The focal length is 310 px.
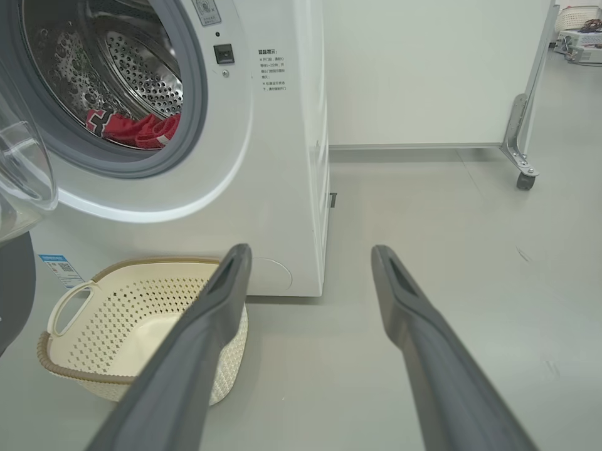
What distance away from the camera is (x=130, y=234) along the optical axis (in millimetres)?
528

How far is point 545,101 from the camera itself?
1411 millimetres

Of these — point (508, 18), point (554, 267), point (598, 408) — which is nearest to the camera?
point (598, 408)

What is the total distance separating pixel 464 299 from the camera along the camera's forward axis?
1.896 feet

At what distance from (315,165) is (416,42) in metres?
0.581

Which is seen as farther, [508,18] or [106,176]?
[508,18]

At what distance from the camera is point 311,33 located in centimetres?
41.5

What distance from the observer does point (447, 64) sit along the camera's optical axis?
84.9cm

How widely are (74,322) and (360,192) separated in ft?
2.453

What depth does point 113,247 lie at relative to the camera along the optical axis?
550 millimetres

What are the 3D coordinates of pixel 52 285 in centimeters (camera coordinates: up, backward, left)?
(-14.4, -70.8, 59.6)

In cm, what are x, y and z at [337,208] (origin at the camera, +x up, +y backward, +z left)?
(4.6, -86.8, -10.1)

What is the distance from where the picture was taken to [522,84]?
2.817 feet

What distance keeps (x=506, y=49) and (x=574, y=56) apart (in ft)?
5.818

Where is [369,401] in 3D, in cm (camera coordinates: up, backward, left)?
(-26.7, -44.5, -10.3)

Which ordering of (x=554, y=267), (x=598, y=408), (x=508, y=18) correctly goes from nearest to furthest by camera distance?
(x=598, y=408) < (x=554, y=267) < (x=508, y=18)

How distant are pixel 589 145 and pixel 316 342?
3.854ft

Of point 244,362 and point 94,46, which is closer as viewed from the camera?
point 244,362

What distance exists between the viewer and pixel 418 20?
802 millimetres

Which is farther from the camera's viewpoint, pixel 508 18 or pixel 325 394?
pixel 508 18

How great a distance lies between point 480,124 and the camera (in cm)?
92.5

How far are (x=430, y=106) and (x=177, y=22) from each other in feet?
2.515

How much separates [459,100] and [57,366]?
42.12 inches
